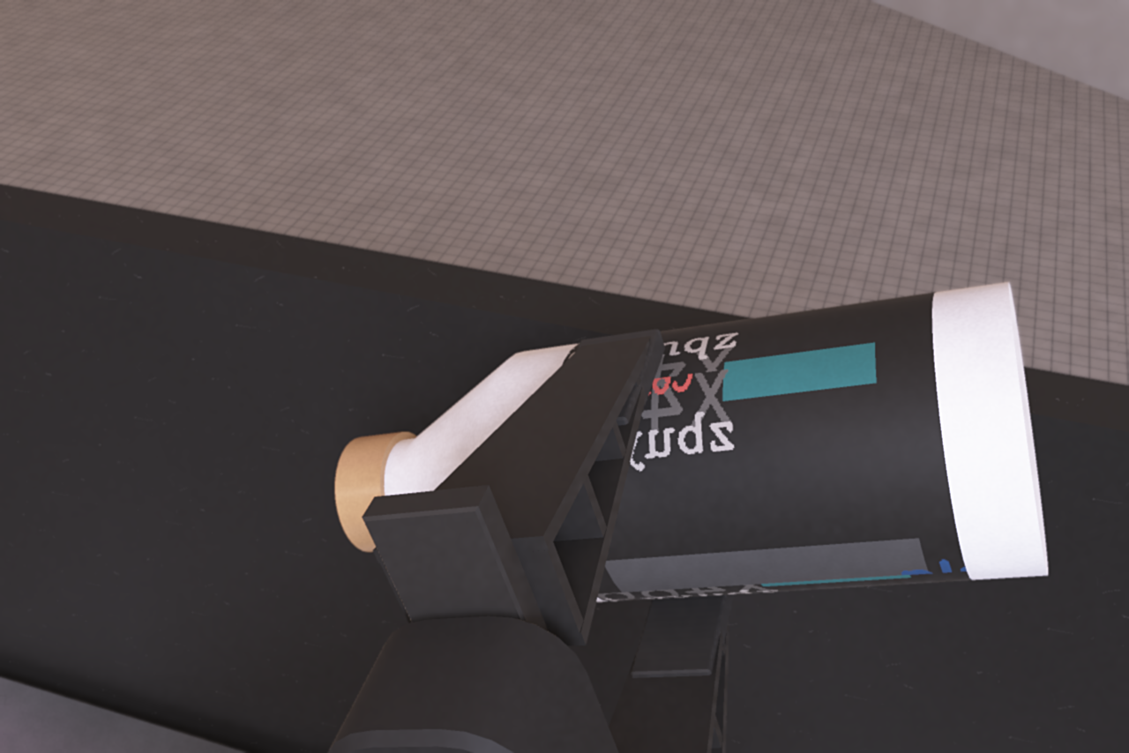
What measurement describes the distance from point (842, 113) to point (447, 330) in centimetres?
265.4

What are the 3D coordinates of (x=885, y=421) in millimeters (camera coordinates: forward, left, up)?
(239, -63, -9)

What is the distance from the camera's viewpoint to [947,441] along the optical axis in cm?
23.5

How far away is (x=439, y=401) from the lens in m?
0.38

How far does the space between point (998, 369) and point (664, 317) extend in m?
0.13

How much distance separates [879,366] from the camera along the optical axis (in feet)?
0.80

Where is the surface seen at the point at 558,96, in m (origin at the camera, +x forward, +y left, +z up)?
(2.944, 0.014, 0.677)

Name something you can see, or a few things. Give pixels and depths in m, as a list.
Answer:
- bottle [789,451]: 0.246 m

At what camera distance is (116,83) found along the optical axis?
3036 millimetres

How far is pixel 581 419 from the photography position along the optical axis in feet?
0.74

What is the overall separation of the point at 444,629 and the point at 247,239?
0.23 m

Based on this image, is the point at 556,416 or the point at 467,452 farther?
the point at 467,452

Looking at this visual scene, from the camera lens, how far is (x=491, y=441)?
0.742 feet

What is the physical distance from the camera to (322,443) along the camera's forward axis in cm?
41.0

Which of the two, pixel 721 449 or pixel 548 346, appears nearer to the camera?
pixel 721 449

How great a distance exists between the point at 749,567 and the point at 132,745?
385 millimetres

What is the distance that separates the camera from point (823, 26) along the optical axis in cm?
327.1
